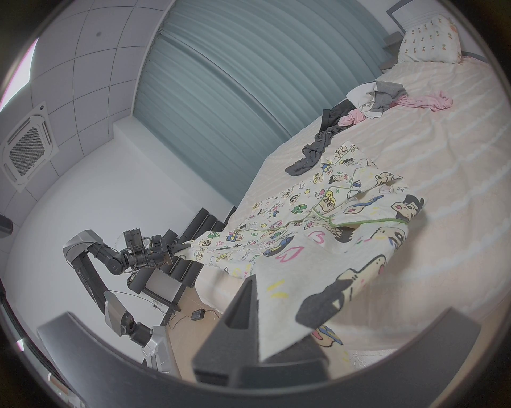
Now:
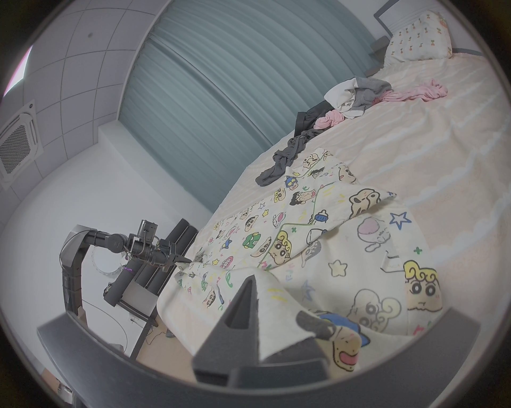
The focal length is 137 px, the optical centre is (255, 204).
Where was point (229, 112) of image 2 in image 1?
[248, 105]
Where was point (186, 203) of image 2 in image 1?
[205, 194]
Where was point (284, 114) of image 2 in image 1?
[303, 107]
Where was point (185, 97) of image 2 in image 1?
[203, 91]
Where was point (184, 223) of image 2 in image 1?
[204, 212]
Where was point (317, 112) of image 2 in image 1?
[340, 110]
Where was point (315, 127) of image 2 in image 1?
[339, 124]
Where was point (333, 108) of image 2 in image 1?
[355, 108]
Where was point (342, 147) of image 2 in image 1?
[366, 146]
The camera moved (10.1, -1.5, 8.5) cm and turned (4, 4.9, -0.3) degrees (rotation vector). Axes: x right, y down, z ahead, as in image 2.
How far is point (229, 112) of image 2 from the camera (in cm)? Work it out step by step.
Same point in image 1: (248, 105)
Lens distortion: too large to triangulate
Depth by eye ≈ 141.1 cm
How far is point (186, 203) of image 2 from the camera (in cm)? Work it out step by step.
Same point in image 1: (205, 194)
Lens distortion: small
With the camera's turn undone = (205, 194) rotated by (-4, -4.9, 0.3) degrees = (191, 203)
Disparity in x = 191 − 186 = 5 px, too small to triangulate
Depth by eye ≈ 222.9 cm
